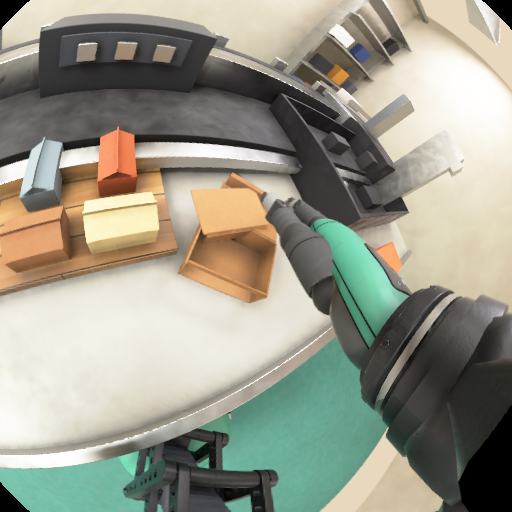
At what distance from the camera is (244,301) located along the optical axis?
33.9 cm

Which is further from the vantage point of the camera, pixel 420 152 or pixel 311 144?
pixel 420 152

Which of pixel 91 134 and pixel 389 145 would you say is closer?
pixel 91 134

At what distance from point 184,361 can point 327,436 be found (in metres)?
1.71

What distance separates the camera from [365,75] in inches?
73.36

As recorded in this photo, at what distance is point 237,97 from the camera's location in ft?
1.56

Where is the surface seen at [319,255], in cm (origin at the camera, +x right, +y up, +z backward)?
(3.2, 0.0, -10.1)

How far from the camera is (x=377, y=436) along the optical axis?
4.612ft

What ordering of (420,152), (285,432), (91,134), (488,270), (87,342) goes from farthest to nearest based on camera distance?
(488,270) → (285,432) → (420,152) → (91,134) → (87,342)

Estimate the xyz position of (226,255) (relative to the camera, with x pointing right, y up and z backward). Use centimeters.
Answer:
(-5.0, 0.1, -34.9)

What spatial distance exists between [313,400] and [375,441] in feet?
4.66

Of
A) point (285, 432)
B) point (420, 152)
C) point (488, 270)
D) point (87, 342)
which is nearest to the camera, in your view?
point (87, 342)

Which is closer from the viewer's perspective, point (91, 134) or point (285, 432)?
point (91, 134)

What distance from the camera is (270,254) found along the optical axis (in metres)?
0.35

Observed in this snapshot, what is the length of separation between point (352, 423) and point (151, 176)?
222.3cm

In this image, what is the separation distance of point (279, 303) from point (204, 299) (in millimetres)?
145

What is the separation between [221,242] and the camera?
353mm

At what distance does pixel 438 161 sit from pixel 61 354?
53.03 inches

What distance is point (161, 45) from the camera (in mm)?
214

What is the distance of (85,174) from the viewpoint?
0.762 ft

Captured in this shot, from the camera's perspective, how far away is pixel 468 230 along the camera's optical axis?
148.9 centimetres

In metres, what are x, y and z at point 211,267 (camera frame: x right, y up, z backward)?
(-0.072, -0.019, -0.327)

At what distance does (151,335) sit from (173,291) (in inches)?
2.89
